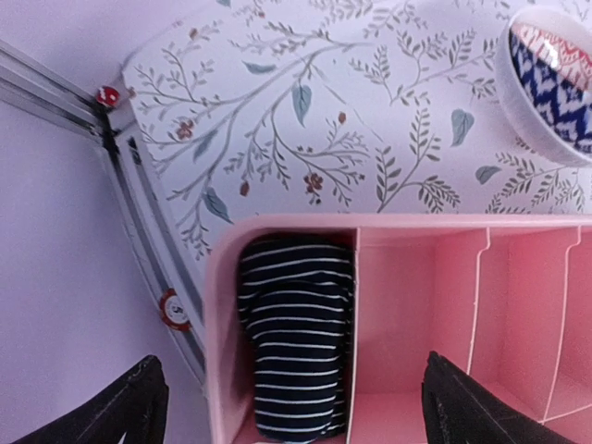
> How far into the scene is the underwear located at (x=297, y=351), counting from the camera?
The underwear located at (x=297, y=351) appears at a camera distance of 129 mm.
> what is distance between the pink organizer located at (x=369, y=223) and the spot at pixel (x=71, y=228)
Measured point to point, the pink organizer located at (x=369, y=223) and the spot at pixel (x=71, y=228) are 221 mm apart.
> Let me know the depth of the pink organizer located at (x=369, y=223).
The camera's distance to the pink organizer located at (x=369, y=223) comes out to 118 mm.
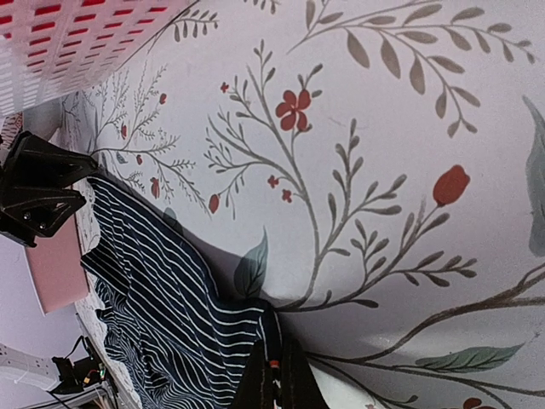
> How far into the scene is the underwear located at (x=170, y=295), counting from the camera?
The underwear located at (x=170, y=295) appears at a camera distance of 151 mm.
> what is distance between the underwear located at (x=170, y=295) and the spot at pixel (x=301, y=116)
Measured point to point, the underwear located at (x=170, y=295) and the spot at pixel (x=301, y=116) are 123 mm apart.
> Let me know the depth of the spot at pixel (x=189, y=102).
The camera's distance to the spot at pixel (x=189, y=102) comes out to 114 mm.
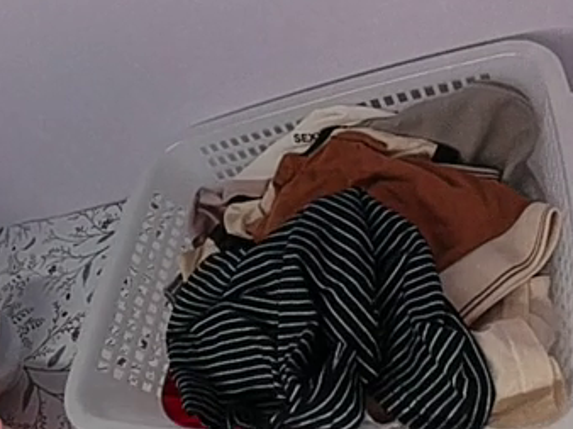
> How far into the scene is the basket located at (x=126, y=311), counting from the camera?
The basket located at (x=126, y=311) appears at a camera distance of 427 mm.
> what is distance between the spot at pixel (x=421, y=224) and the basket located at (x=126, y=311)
Measured point to point, the spot at pixel (x=421, y=224) and the basket located at (x=126, y=311) are 229 mm apart.
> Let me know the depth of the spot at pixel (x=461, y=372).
The camera's distance to the spot at pixel (x=461, y=372) comes out to 263 mm.
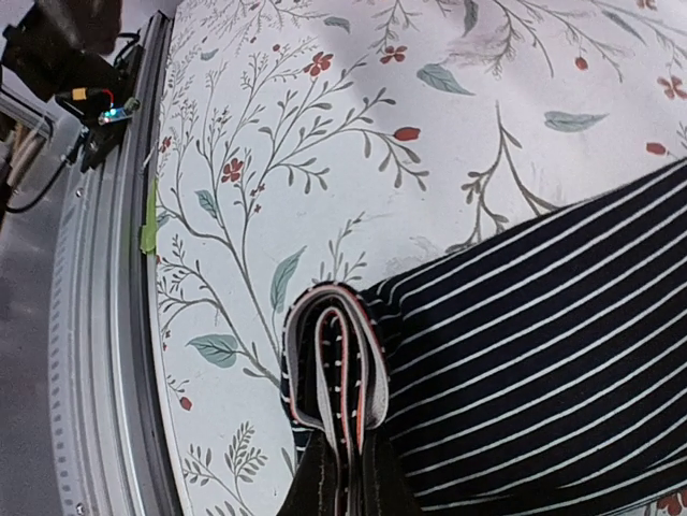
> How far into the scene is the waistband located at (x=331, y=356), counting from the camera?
The waistband located at (x=331, y=356) appears at a camera distance of 91 mm.
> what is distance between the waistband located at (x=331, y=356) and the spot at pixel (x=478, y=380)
Measured point to point, the waistband located at (x=331, y=356) and the spot at pixel (x=478, y=380) are 45 mm apart.
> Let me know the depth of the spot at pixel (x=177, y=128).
The camera's distance to the spot at pixel (x=177, y=128) comes out to 237 mm.
